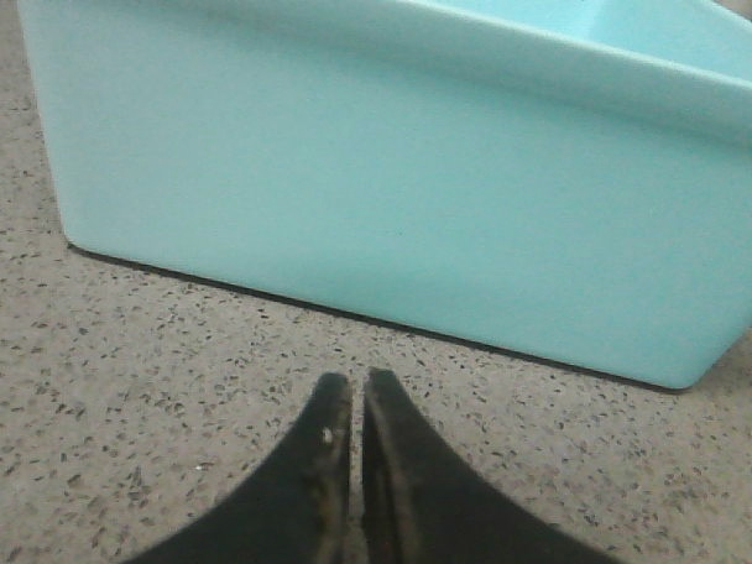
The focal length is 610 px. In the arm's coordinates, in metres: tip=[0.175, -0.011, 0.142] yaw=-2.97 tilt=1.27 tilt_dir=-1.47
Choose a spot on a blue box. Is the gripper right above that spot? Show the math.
Blue box: at (369, 186)
Spot straight below the gripper: (307, 551)
Offset right in the image ≈ 0.002 m
Offset up in the image ≈ 0.080 m
Image right, in the arm's axes = (cos(yaw), sin(yaw)) = (cos(-2.97), sin(-2.97)) = (-0.985, -0.171)
Image up, in the arm's axes = (-sin(yaw), cos(yaw)) = (0.171, -0.985)
Move = offset right × image right + offset up × image up = 0.002 × (-0.985, -0.171) + 0.080 × (0.171, -0.985) = (0.012, -0.079) m
Target = tip + move = (0.175, -0.011) + (0.012, -0.079) = (0.187, -0.090) m
Length of the move = √(0.012² + (-0.079)²) = 0.080 m
Lined up (within 0.02 m)? 0.080 ≥ 0.02, so no
